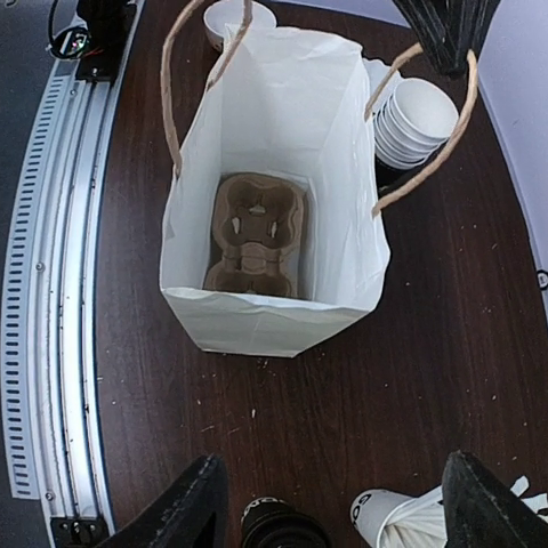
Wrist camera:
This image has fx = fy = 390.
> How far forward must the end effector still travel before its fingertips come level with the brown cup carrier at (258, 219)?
around 0.362m
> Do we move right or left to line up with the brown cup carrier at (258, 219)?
left
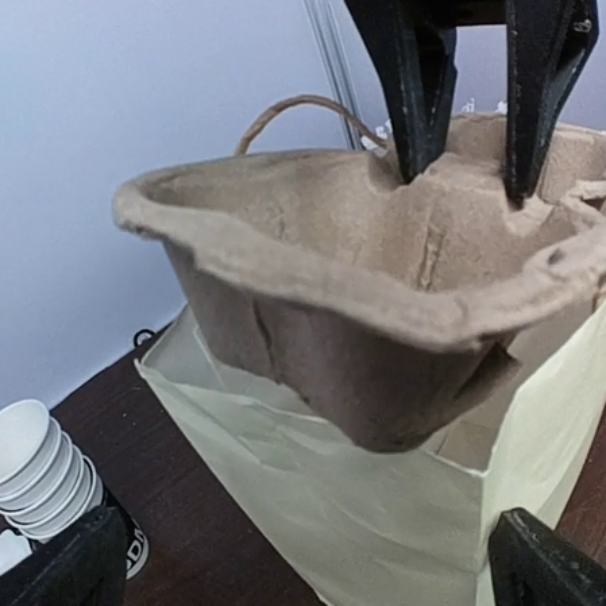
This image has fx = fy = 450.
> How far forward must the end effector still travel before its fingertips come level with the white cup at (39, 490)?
around 0.125m
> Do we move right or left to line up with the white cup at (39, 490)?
left
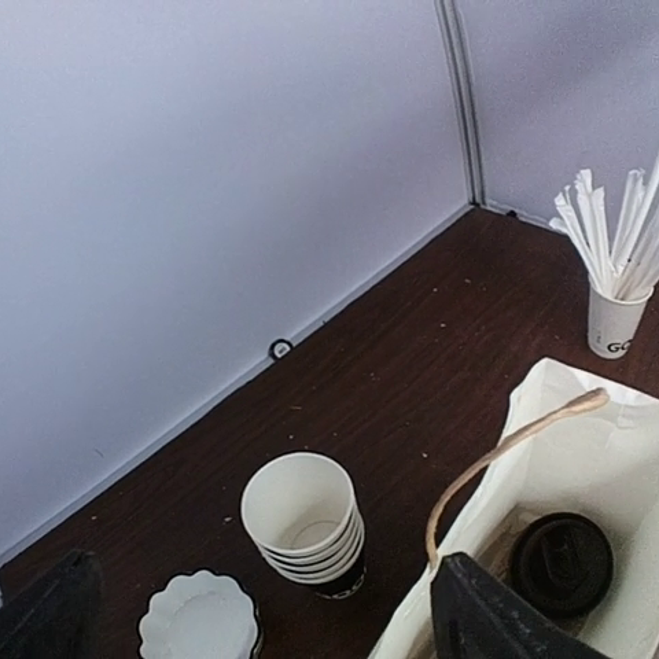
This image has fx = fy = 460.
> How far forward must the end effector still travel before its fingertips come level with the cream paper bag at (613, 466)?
around 0.127m
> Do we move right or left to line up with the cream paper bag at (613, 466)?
right
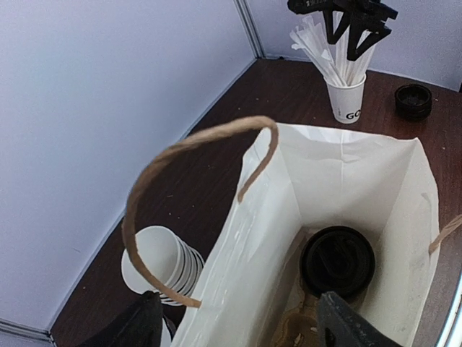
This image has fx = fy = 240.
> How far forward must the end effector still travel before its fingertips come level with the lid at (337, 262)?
around 0.121m
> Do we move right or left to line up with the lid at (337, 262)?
right
